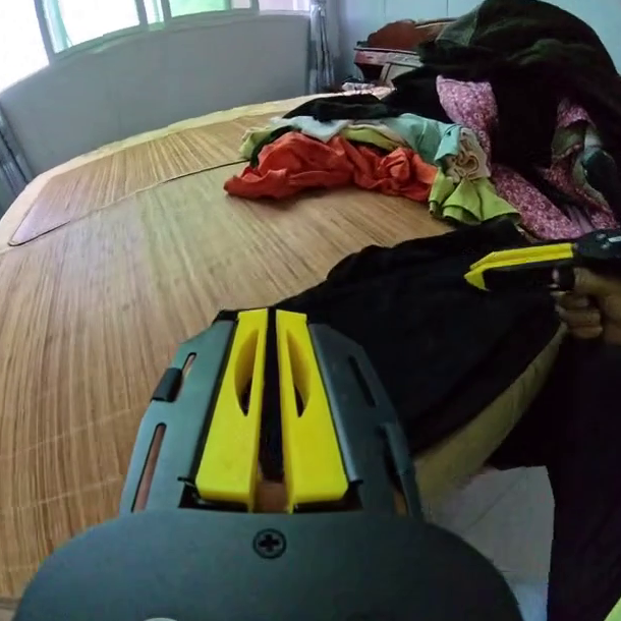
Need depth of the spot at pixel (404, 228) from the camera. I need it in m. Approximately 0.517 m.
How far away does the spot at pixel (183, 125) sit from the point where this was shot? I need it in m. The depth is 1.189 m.
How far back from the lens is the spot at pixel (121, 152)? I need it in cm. I'd say 99.3 cm.
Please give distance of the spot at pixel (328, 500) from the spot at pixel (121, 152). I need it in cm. I get 146.1 cm.
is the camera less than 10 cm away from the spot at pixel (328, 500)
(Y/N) Y
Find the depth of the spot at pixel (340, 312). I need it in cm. Its depth is about 34.7 cm.
